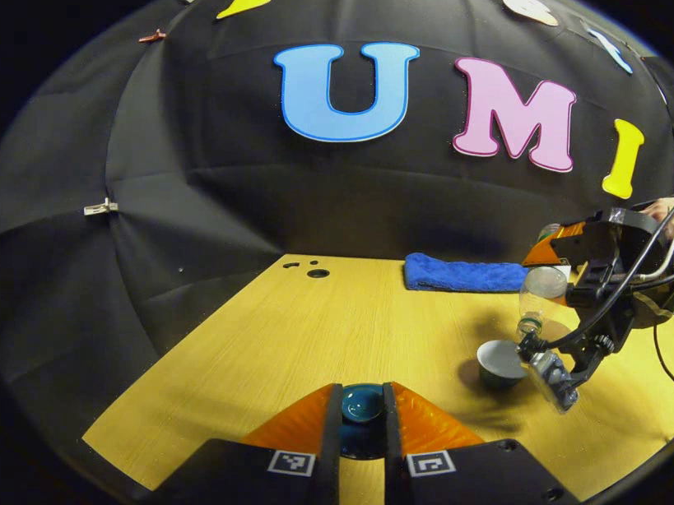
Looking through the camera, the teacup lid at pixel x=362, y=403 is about 116 millimetres away.
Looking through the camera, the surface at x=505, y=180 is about 535 millimetres away.
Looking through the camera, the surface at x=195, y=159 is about 606 millimetres away.
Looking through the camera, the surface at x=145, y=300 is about 570 millimetres away.
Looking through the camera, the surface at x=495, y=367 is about 243 millimetres away.
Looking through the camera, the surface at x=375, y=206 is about 640 millimetres away.
